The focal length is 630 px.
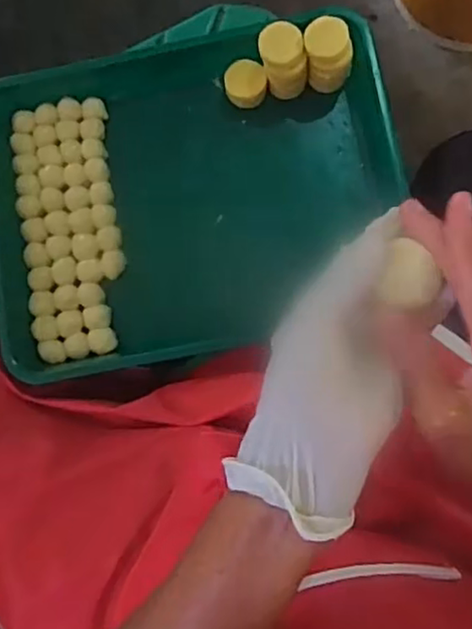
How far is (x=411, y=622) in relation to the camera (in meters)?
0.361

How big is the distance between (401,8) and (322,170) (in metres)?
0.632

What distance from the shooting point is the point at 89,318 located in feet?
1.854

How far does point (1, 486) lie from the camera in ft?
1.695

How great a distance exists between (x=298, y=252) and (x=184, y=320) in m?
0.118

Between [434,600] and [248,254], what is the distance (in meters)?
0.302

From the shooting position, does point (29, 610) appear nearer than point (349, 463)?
No

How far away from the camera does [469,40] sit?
0.962 m

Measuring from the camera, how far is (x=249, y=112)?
568 millimetres

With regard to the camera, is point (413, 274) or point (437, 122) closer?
point (413, 274)

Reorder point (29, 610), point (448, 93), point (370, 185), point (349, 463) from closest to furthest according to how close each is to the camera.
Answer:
point (349, 463) → point (29, 610) → point (370, 185) → point (448, 93)

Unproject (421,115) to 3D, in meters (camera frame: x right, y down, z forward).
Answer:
(0.308, -0.332, 1.014)

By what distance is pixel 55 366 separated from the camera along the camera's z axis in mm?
549

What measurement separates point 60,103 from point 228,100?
0.157m

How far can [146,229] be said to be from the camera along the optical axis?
0.569 meters

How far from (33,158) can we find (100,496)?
0.995 ft

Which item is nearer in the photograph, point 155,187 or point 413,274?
point 413,274

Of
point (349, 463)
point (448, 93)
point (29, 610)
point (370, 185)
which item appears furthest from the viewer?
point (448, 93)

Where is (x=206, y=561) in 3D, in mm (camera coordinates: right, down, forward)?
(-14, 117, 321)

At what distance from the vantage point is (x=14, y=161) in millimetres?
569

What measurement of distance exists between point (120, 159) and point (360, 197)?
0.726 feet

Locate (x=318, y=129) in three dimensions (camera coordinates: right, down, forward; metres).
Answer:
(0.076, -0.171, 0.564)

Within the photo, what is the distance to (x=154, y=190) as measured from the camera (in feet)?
1.864
